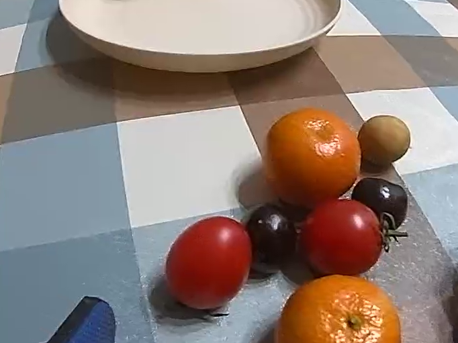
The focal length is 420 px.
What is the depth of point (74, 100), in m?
0.205
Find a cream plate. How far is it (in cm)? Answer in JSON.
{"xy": [273, 5], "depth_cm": 29.5}
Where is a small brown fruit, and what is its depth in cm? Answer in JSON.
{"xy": [385, 135], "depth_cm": 19.5}
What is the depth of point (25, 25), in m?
0.246
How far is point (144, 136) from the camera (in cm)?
19.6
